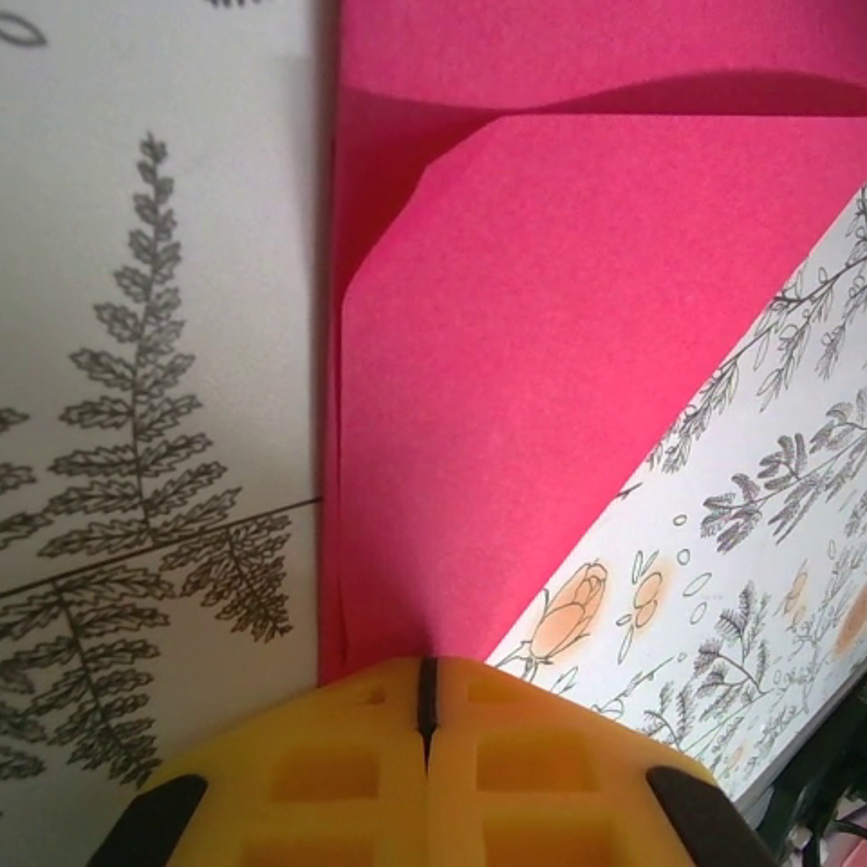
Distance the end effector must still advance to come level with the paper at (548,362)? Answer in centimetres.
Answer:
1.0 cm.
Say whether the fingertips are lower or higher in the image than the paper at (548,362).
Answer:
Lower.
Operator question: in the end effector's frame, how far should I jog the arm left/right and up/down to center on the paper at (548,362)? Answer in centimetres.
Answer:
1.5 cm right and 4.3 cm up.
